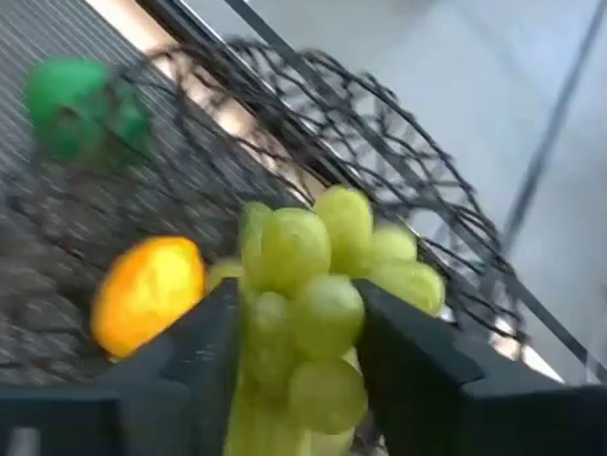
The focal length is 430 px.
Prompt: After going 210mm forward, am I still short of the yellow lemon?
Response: nope

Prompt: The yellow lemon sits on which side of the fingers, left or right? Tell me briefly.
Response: It's left for the yellow lemon.

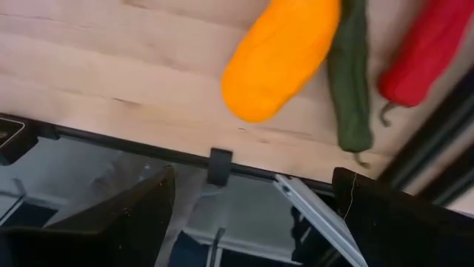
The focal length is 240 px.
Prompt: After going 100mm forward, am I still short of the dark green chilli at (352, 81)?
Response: nope

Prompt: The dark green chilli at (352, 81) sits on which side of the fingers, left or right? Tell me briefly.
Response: It's right for the dark green chilli at (352, 81).

